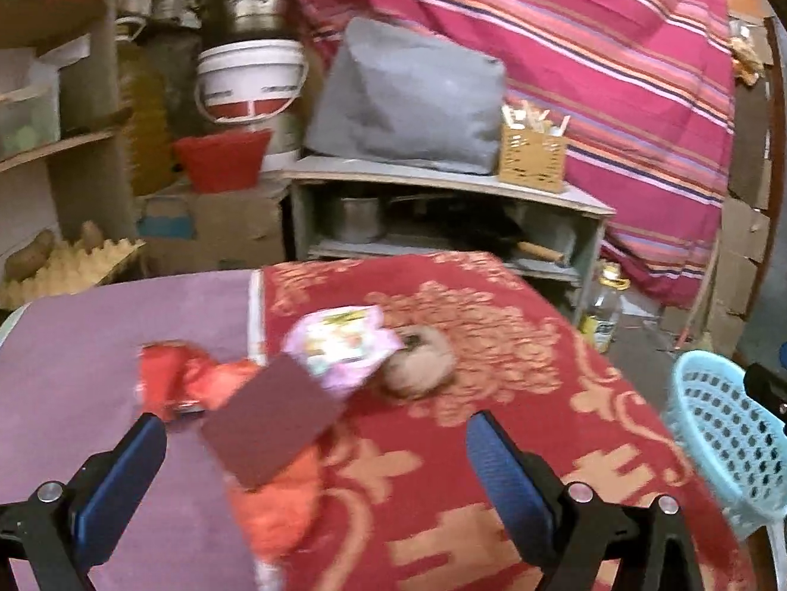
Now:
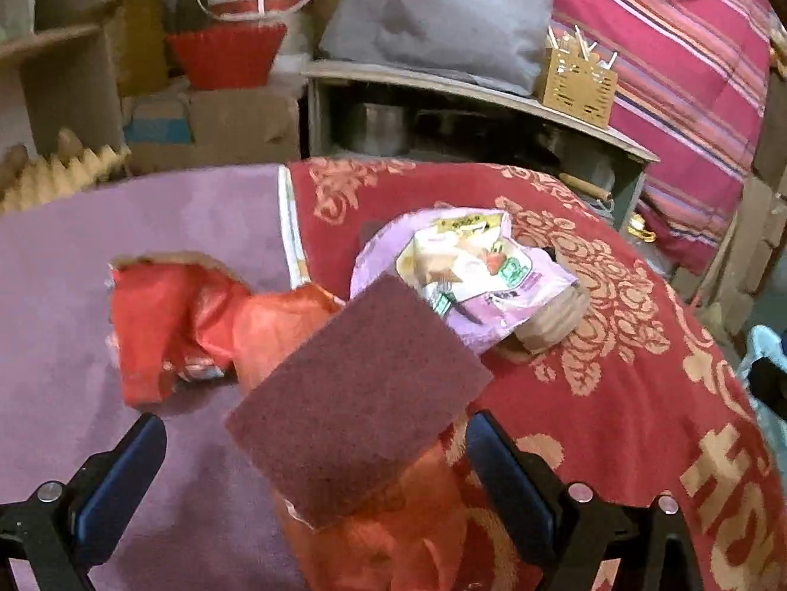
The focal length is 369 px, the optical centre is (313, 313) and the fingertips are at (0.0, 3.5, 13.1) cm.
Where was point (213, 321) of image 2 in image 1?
[195, 379]
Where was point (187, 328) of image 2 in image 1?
[179, 382]
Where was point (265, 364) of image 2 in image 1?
[222, 401]
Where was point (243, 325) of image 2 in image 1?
[212, 382]
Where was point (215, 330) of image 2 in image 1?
[197, 384]
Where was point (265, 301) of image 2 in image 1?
[226, 368]
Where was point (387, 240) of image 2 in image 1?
[297, 331]
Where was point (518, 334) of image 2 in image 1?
[390, 386]
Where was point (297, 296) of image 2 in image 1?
[244, 365]
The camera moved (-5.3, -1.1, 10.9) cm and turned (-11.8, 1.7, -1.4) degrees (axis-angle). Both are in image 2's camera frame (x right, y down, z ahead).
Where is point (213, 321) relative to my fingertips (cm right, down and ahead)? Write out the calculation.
In image 1: (195, 379)
Lens distortion: too large to triangulate
Estimated depth ≈ 14.8 cm
Right of the camera = (x - centre x) · depth / focal length = (213 - 313) · 14.8 / 369 = -4.0 cm
Down from the camera = (y - centre y) · depth / focal length = (321 - 313) · 14.8 / 369 = 0.3 cm
From the fingertips = (right, down, depth) - fingertips = (-4.0, 0.3, 14.8) - (0.0, 3.5, 13.1) = (-4.0, -3.2, 1.7) cm
If I closed now, would that point be between the fingertips? no
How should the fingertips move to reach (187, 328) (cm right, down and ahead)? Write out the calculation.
In image 1: (179, 382)
Lens distortion: too large to triangulate
Estimated depth ≈ 14.1 cm
Right of the camera ≈ -5.0 cm
Down from the camera ≈ 0.6 cm
From the fingertips = (right, down, depth) - fingertips = (-5.0, 0.6, 14.1) - (0.0, 3.5, 13.1) = (-5.0, -2.9, 1.0) cm
If I closed now, would that point be between the fingertips? no
